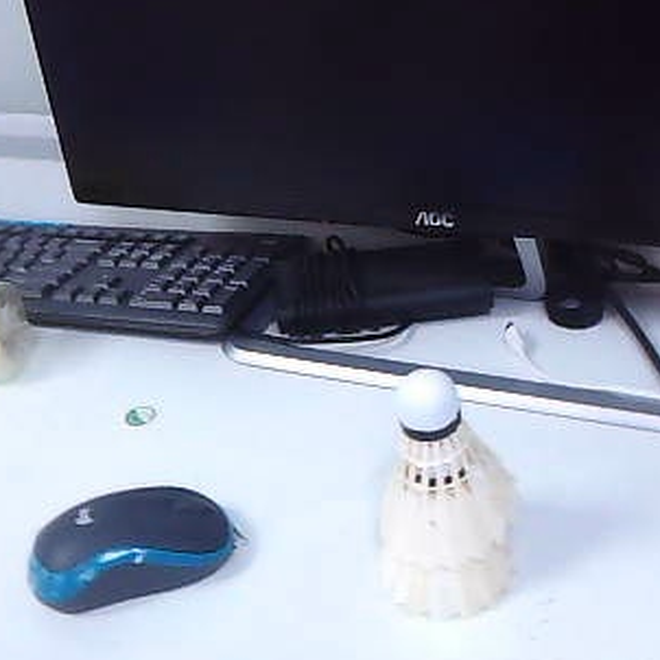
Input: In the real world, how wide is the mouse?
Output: Approx. 5.1 centimetres
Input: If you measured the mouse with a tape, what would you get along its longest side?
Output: Approx. 9.6 centimetres
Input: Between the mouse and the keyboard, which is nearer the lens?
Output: The mouse
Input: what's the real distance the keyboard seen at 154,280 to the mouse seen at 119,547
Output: Approx. 28.7 centimetres
